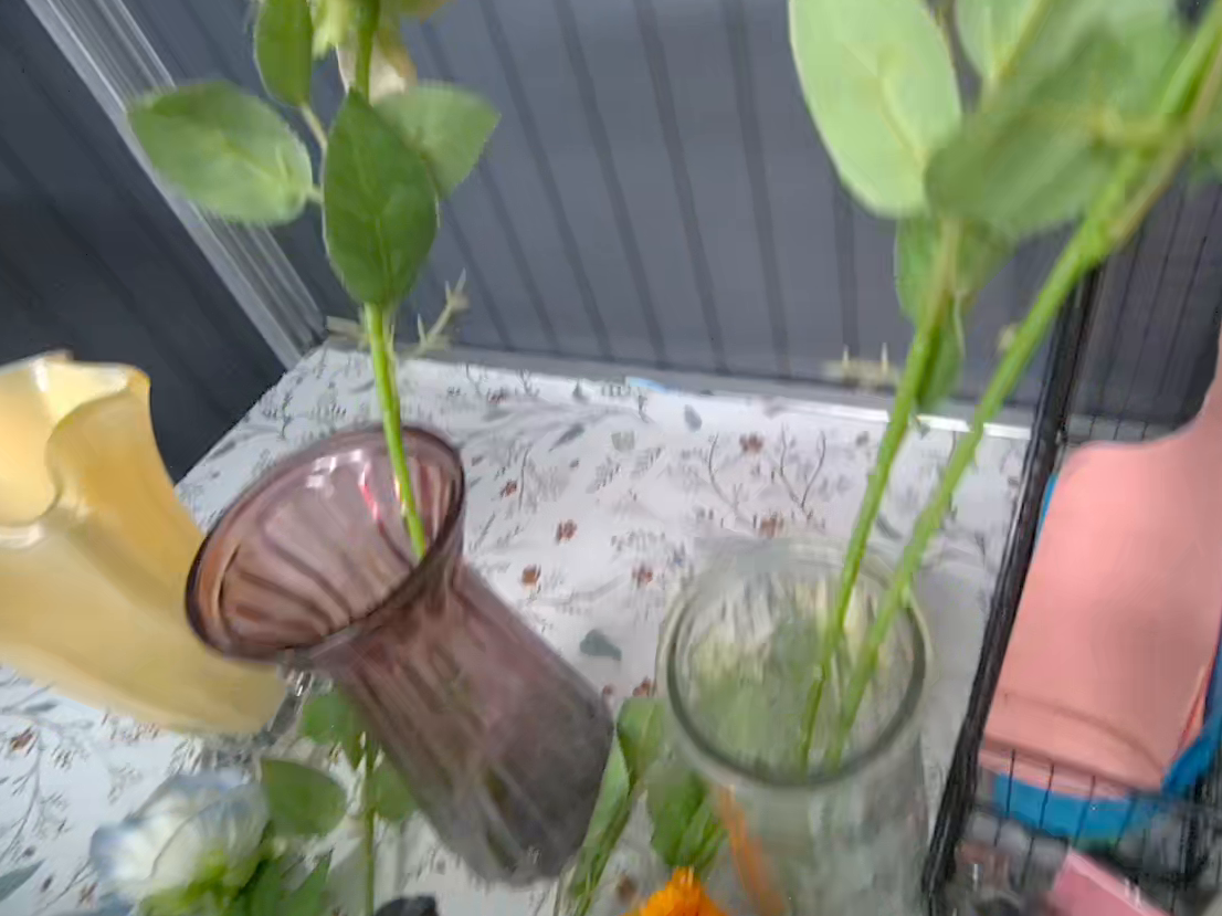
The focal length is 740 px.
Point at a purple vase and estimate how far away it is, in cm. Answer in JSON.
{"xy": [312, 590], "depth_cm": 27.9}
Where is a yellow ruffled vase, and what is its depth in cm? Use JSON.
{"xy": [2, 535], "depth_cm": 27.6}
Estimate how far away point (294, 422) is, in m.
0.69
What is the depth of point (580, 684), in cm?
36.9
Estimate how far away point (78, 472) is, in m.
0.30
